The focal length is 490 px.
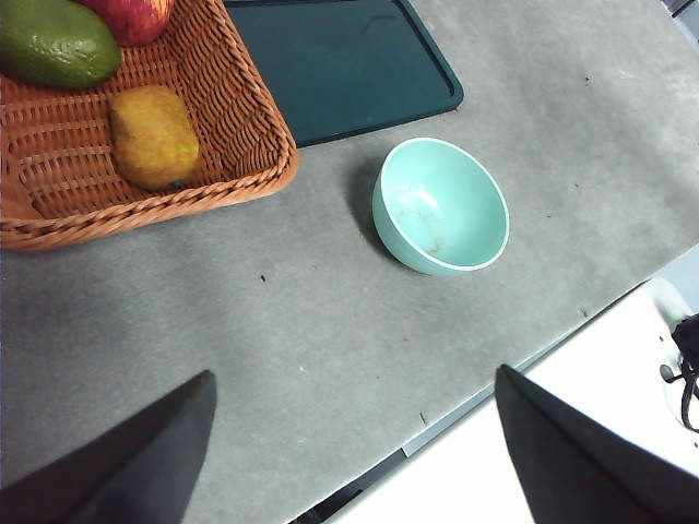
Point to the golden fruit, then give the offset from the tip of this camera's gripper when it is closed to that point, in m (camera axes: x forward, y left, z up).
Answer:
(154,135), offset (0.200, 0.133, 0.112)

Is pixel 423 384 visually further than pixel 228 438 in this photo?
Yes

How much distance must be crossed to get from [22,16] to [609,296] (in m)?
0.55

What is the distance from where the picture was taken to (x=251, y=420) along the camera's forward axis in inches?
12.82

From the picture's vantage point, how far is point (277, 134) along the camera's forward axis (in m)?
0.35

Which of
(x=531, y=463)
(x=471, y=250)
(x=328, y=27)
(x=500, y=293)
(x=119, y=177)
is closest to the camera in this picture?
(x=531, y=463)

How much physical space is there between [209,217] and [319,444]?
182mm

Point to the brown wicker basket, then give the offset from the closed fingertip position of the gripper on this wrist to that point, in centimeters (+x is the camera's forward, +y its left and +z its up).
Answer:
(235, 104), offset (24.1, 9.1, 14.6)

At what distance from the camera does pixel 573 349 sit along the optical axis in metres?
0.47

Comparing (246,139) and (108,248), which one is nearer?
(108,248)

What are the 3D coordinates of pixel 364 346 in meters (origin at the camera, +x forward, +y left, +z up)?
(0.381, -0.005, -0.065)

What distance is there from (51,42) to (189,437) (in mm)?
312

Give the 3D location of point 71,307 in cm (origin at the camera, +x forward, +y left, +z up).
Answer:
(30.9, 17.7, -2.8)

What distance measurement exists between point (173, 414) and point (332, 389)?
0.874 ft

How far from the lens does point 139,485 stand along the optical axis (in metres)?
0.09

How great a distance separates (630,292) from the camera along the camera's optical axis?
1.772 ft

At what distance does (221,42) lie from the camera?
1.193 feet

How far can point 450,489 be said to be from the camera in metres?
0.36

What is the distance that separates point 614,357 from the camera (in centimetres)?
48.4

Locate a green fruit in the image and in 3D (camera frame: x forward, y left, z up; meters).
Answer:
(55, 45), at (0.311, 0.190, 0.136)
